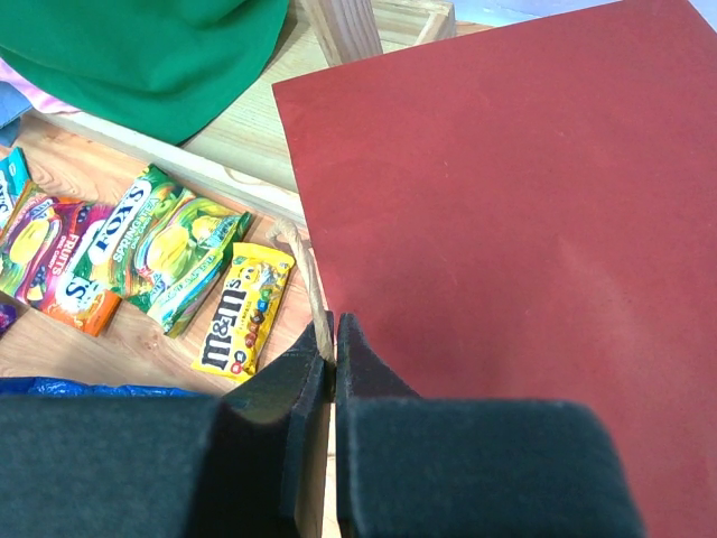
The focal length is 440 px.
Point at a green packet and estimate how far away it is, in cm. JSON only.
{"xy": [160, 252], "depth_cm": 41.0}
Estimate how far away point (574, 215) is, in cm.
18.4
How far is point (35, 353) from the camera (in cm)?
45.3
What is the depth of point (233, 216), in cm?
42.3
